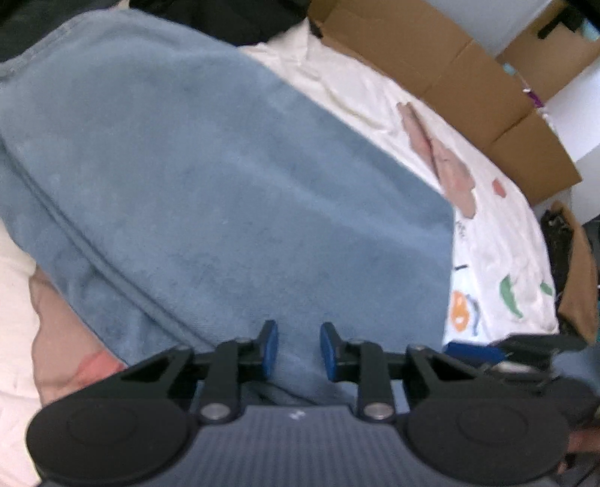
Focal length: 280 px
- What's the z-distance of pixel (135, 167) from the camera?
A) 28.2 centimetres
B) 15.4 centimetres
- B
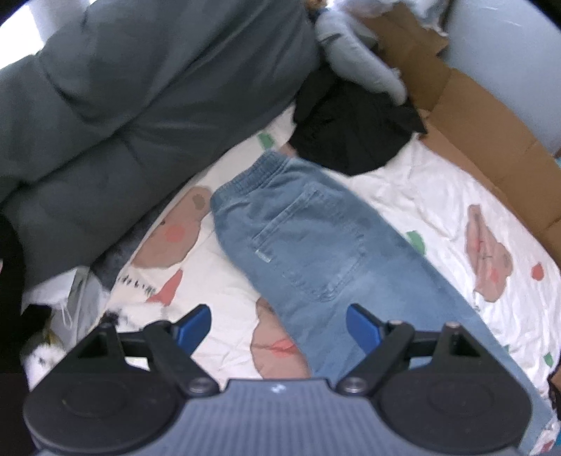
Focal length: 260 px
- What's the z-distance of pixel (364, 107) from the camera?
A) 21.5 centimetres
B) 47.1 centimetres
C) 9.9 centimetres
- B
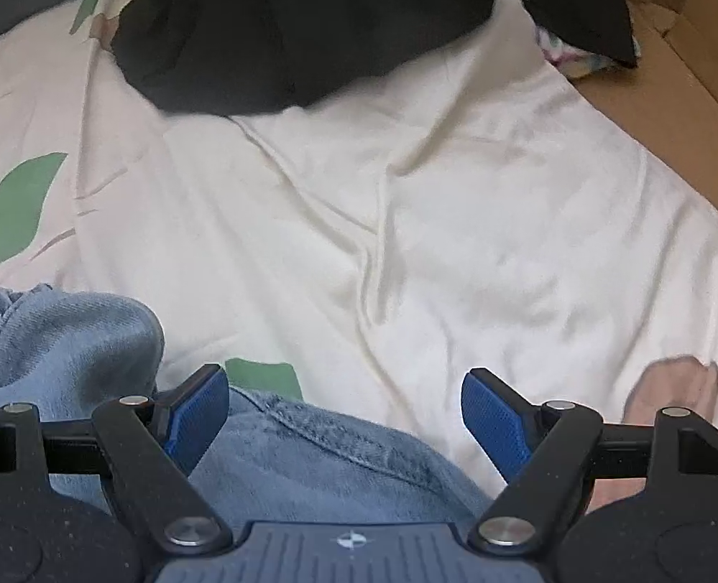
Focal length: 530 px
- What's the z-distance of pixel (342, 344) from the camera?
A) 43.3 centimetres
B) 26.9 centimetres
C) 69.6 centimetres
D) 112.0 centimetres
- B
